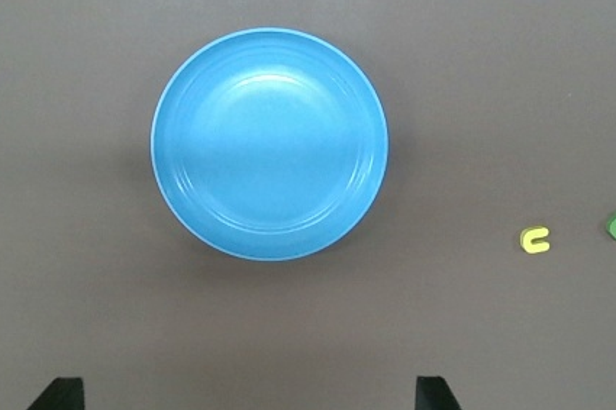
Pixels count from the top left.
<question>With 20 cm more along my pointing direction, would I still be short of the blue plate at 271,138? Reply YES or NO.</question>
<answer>YES</answer>
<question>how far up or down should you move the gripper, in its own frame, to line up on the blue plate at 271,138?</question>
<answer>up 6.7 cm</answer>
